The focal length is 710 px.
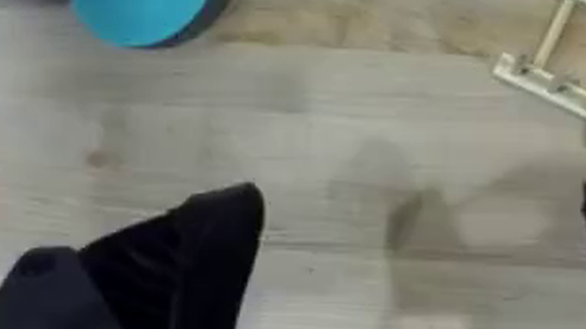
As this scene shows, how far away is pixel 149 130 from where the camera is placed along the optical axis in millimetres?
500

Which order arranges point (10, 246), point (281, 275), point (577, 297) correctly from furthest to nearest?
point (10, 246) → point (281, 275) → point (577, 297)

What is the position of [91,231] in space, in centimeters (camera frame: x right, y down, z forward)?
(-13.0, 4.4, 50.3)

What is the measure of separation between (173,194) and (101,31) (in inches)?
4.58

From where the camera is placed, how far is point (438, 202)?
45.4cm

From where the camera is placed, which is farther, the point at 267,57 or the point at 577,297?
the point at 267,57

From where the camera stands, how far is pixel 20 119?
52.0 cm

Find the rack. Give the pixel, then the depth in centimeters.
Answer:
[585, 51], 44.0 centimeters

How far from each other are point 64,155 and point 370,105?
0.209m

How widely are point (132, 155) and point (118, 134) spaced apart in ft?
0.058

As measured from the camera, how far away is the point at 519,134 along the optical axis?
446 millimetres

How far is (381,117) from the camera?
46.6 cm

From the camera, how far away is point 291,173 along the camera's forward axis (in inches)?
18.76

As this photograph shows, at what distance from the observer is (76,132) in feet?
1.675

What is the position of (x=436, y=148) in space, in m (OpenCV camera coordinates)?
(0.094, -0.011, 0.457)

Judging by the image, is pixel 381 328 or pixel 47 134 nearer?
pixel 381 328

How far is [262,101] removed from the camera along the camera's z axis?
19.09 inches

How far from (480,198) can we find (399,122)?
7.3 cm
